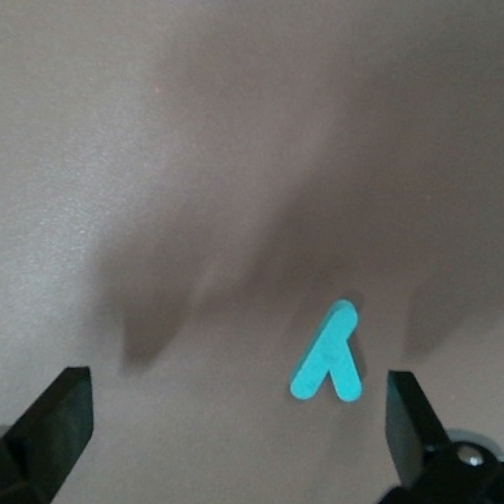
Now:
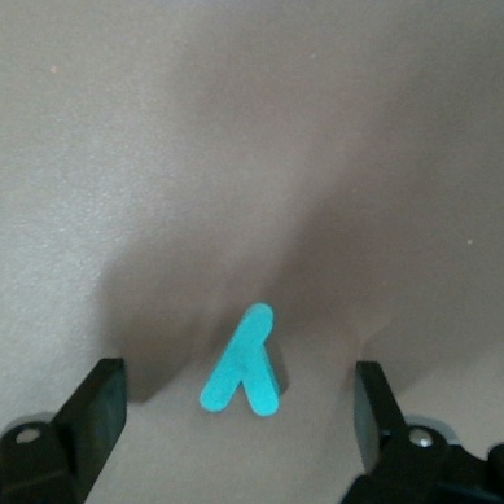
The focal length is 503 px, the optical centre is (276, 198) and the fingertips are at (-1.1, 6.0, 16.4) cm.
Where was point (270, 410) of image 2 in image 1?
[354, 396]
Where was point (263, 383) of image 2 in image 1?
[348, 373]
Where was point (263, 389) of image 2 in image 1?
[348, 378]
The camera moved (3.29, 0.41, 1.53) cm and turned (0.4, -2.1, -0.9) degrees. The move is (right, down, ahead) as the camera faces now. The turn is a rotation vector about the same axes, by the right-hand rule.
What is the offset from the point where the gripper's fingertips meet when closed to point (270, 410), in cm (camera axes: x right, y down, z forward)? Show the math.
Same point in image 1: (354, 396)
Lens distortion: small
Corrected for the turn = (354, 396) rotated by (-0.4, 2.1, 0.9) degrees = (370, 403)
Parallax in x = 370 − 270 = 100 px
Pixels from centre = 370 − 276 = 94 px
Depth = (focal length × move right − pixels from centre × move ahead) ÷ parallax = (503 × 3.29 − 94 × 1.53) ÷ 100 = (1654.87 − 143.82) ÷ 100 = 1511.05 ÷ 100 = 15.1 cm
Right of the camera = (x − centre x) × depth ÷ focal length = (270 − 276) × 15.1 ÷ 503 = -0.2 cm
Down from the camera = (y − centre y) × depth ÷ focal length = (410 − 198) × 15.1 ÷ 503 = 6.4 cm
Offset = (right, down, depth) − fingertips = (-0.2, 6.4, 15.1) − (-1.1, 6.0, 16.4) = (0.9, 0.4, -1.3) cm
If I closed now, would that point be between the fingertips? yes
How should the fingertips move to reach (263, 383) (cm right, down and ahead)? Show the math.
Same point in image 1: (348, 373)
Lens distortion: small
Corrected for the turn = (348, 373) rotated by (-0.4, 2.1, 0.9) degrees = (364, 379)
Parallax in x = 364 − 263 = 101 px
Pixels from centre = 364 − 276 = 88 px
Depth = (focal length × move right − pixels from centre × move ahead) ÷ parallax = (503 × 3.29 − 88 × 1.53) ÷ 101 = (1654.87 − 134.64) ÷ 101 = 1520.23 ÷ 101 = 15.1 cm
Right of the camera = (x − centre x) × depth ÷ focal length = (263 − 276) × 15.1 ÷ 503 = -0.4 cm
Down from the camera = (y − centre y) × depth ÷ focal length = (383 − 198) × 15.1 ÷ 503 = 5.6 cm
Offset = (right, down, depth) − fingertips = (-0.4, 5.6, 15.1) − (-1.1, 6.0, 16.4) = (0.7, -0.4, -1.3) cm
If I closed now, would that point be between the fingertips? yes
